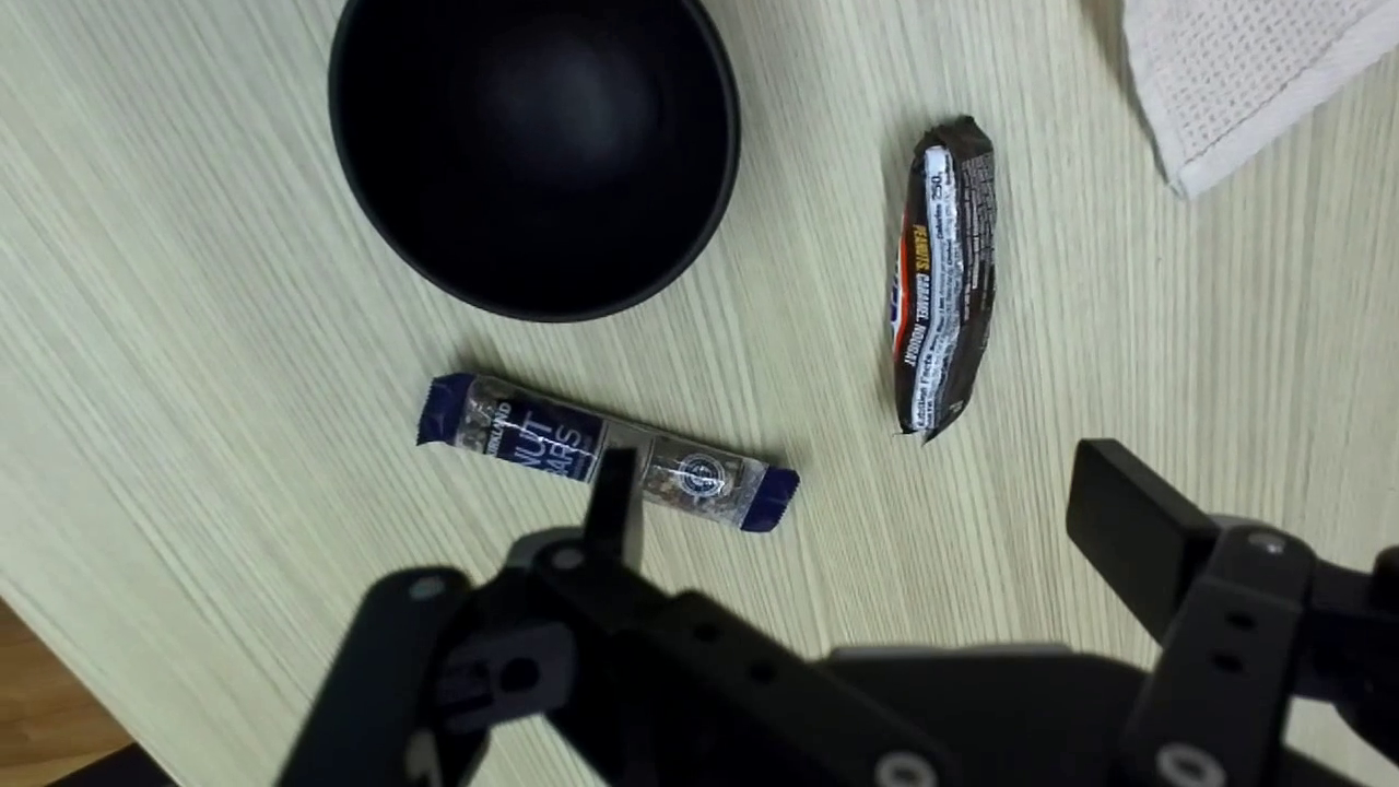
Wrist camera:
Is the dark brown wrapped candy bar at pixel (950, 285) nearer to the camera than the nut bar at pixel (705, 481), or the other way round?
The dark brown wrapped candy bar.

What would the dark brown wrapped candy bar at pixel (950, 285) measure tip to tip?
12.7 cm.

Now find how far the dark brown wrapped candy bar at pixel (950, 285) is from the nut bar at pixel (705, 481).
12.9 cm.

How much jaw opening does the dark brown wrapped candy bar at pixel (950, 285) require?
3.8 cm.

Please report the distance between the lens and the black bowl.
28.5 cm.

